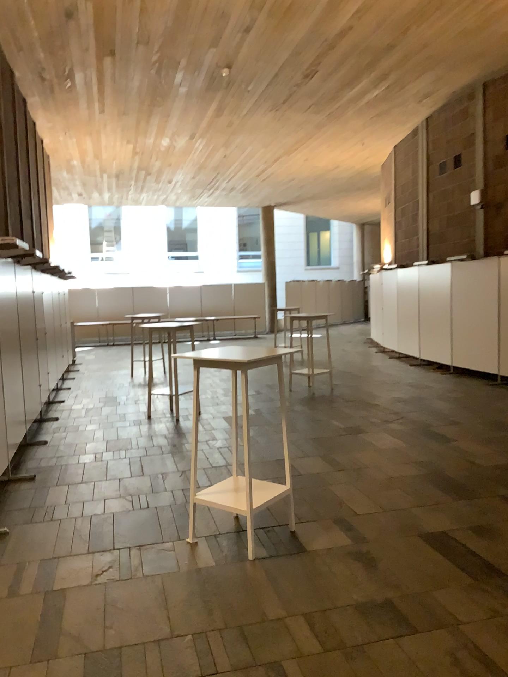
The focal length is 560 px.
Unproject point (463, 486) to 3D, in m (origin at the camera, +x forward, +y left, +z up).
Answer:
(4.21, -1.57, -1.16)

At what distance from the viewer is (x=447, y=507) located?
386 cm

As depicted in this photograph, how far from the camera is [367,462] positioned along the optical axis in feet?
15.8

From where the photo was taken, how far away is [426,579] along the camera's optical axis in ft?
9.67

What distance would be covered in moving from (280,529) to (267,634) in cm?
108

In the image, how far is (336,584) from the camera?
2.94 metres

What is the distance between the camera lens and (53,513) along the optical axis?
400cm

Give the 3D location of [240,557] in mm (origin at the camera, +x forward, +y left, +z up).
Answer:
(3240, 70, -1305)

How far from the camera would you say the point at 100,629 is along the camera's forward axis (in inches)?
103

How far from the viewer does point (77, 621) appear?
8.82 feet

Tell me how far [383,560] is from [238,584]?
2.75 feet

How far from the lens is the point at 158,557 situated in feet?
10.8

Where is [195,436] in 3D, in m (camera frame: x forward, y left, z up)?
(3.56, 0.36, -0.67)

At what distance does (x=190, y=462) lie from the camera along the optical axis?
3.48 meters
